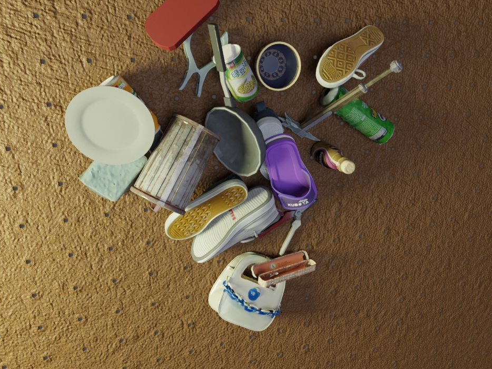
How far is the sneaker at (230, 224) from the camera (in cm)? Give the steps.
Edge pixels: (193, 260), (273, 196)
True size across the line of sight ≈ 26.5 cm
Size in pixels = √((273 - 193)² + (260 - 196)²) = 102 px
Focal length ≈ 480 px
Depth = focal length · true size / size in pixels = 480 · 26.5 / 102 = 124.7 cm
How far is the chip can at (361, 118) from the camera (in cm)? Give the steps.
Edge pixels: (323, 89), (390, 137)
True size across the line of sight ≈ 22.1 cm
Size in pixels = √((390 - 323)² + (137 - 89)²) = 82 px
Depth = focal length · true size / size in pixels = 480 · 22.1 / 82 = 129.4 cm
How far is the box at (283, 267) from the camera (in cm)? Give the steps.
Edge pixels: (255, 277), (311, 259)
True size across the line of sight ≈ 16.1 cm
Size in pixels = √((311 - 255)² + (277 - 259)²) = 59 px
Depth = focal length · true size / size in pixels = 480 · 16.1 / 59 = 131.0 cm
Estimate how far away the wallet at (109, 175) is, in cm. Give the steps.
Edge pixels: (144, 156), (105, 198)
True size across the line of sight ≈ 12.9 cm
Size in pixels = √((144 - 105)² + (198 - 156)²) = 57 px
Depth = focal length · true size / size in pixels = 480 · 12.9 / 57 = 108.6 cm
